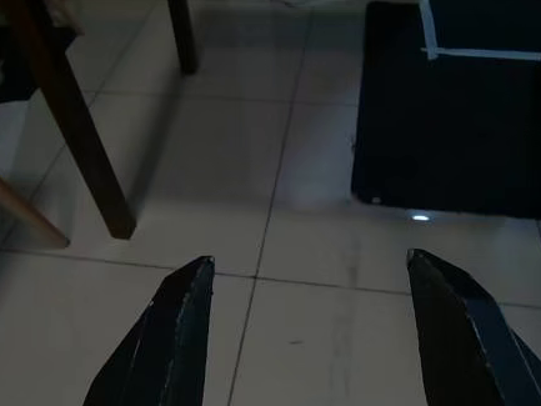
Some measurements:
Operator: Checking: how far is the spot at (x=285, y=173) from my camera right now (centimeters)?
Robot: 113 centimeters
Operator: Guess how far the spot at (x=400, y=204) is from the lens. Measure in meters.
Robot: 1.05 meters
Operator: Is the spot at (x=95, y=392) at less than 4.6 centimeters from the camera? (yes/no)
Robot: no
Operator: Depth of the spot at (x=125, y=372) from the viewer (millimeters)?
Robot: 75 millimeters
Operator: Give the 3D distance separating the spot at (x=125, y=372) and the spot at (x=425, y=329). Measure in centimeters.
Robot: 6 centimeters
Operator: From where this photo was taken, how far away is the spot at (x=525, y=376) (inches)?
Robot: 3 inches
